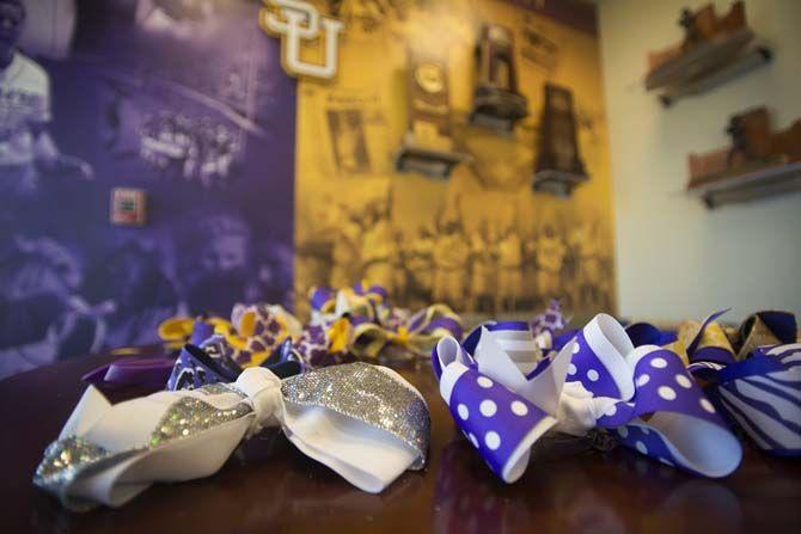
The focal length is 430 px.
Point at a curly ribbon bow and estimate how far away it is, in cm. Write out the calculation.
Position in the image: (231, 413)
Opposite edges: (44, 453), (425, 410)
Size in pixels = √((425 - 44)² + (453 - 410)²) = 383 px
True size ≈ 14.9 cm
Distance = focal length · true size / size in pixels = 430 · 14.9 / 383 = 16.7 cm
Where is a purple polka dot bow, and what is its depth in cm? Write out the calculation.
Position in the image: (580, 398)
Opposite edges: (434, 369), (738, 441)
Size in pixels = √((738 - 434)² + (441 - 369)²) = 312 px
True size ≈ 12.6 cm
Distance = focal length · true size / size in pixels = 430 · 12.6 / 312 = 17.4 cm
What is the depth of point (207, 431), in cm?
15.8
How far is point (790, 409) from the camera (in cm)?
17.2
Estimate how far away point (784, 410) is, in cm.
17.3
